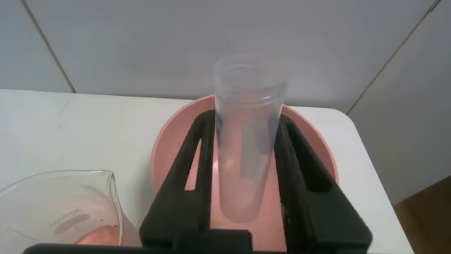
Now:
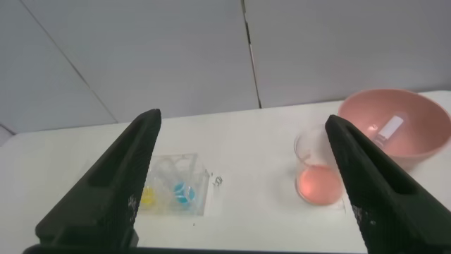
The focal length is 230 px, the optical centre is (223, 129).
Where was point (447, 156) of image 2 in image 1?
hidden
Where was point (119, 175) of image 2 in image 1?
on the gripper
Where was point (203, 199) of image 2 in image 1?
out of view
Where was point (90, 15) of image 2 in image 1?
out of view
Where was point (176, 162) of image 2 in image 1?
out of view
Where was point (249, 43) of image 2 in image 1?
out of view
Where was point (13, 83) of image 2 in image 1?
out of view
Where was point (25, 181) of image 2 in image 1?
out of view
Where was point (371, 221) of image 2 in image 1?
on the gripper
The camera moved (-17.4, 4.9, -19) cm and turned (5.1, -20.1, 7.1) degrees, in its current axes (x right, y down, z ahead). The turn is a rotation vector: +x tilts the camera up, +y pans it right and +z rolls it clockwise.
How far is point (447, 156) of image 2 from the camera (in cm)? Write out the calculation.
Match in image 1: hidden, so can't triangulate
Depth by eye ≈ 36.8 cm
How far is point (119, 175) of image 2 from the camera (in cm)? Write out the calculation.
Match in image 1: it moves with the camera, so can't triangulate
Depth by eye ≈ 7.8 cm
